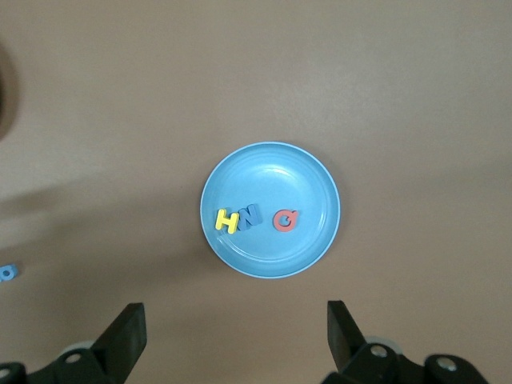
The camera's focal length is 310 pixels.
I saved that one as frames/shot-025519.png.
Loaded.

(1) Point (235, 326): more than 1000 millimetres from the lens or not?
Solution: Nope.
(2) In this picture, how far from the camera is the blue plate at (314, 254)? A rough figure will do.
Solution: 451 millimetres.
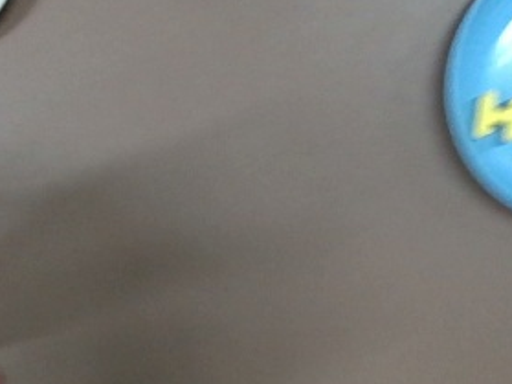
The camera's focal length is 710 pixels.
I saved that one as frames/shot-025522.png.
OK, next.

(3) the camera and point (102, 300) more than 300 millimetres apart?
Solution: Yep.
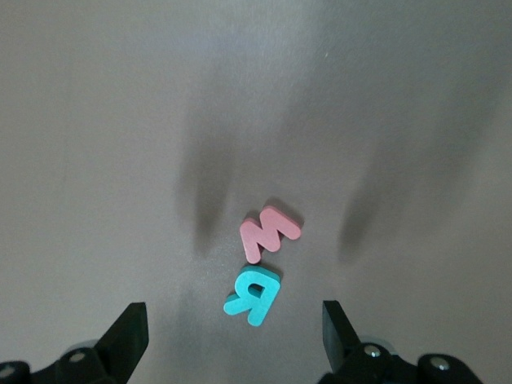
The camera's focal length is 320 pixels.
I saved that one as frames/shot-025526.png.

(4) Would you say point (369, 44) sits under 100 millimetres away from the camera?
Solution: Nope.
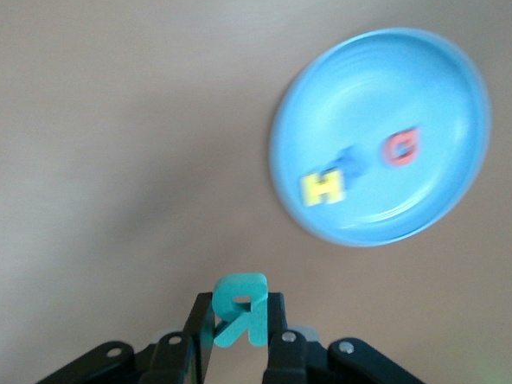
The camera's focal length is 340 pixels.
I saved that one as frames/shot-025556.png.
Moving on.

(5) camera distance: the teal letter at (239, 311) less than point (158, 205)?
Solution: Yep.
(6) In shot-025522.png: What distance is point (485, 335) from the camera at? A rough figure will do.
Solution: 538 millimetres.
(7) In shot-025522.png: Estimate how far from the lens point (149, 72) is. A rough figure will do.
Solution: 542 millimetres.
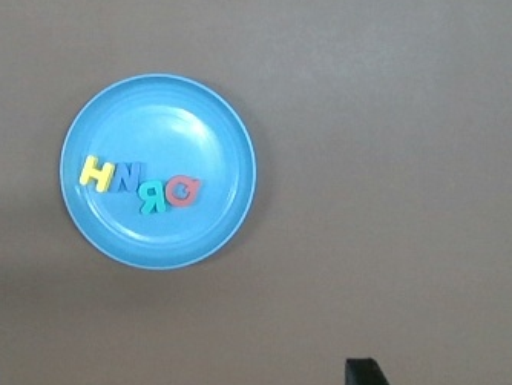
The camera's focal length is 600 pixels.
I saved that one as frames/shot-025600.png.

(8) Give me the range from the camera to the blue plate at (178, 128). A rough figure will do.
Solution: 607 millimetres.
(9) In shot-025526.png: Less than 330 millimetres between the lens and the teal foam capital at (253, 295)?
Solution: Yep.
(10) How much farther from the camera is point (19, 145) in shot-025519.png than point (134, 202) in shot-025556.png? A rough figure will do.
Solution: 136 millimetres.
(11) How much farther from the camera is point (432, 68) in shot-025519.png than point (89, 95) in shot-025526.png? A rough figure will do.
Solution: 241 millimetres.
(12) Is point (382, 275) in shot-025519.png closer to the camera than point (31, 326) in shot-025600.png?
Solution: Yep.
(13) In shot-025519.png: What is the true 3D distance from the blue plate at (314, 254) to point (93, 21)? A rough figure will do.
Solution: 458 millimetres.
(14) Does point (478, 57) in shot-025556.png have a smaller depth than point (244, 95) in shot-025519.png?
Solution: Yep.
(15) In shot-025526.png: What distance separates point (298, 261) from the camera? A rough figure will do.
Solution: 189 millimetres.
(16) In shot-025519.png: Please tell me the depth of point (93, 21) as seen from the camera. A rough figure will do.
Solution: 432 millimetres.
